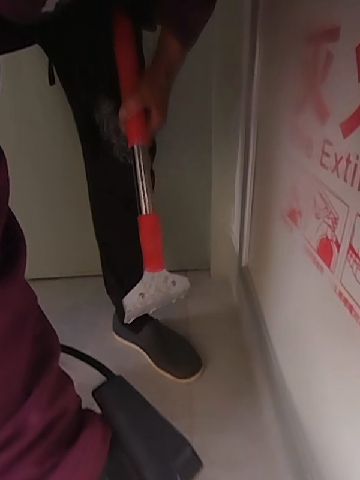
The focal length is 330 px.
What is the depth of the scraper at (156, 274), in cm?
43.3
